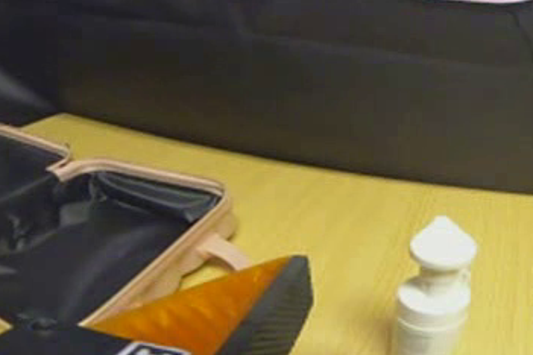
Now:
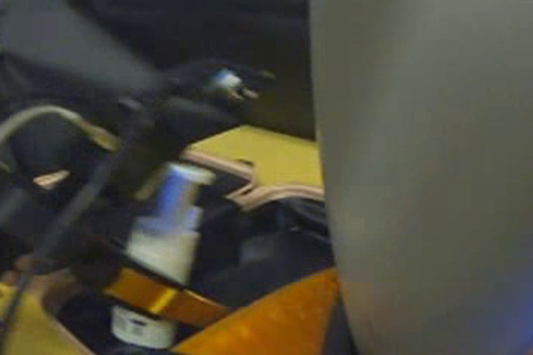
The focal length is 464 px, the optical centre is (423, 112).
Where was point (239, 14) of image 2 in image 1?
[61, 13]
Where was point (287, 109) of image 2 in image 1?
[100, 100]
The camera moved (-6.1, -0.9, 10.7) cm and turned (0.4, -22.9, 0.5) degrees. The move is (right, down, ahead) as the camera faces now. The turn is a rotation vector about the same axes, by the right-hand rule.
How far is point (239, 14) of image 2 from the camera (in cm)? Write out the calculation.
In image 1: (61, 13)
Lens distortion: too large to triangulate
Depth ≈ 58.6 cm
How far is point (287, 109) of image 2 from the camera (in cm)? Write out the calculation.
In image 1: (100, 100)
Lens distortion: too large to triangulate
Depth ≈ 66.4 cm
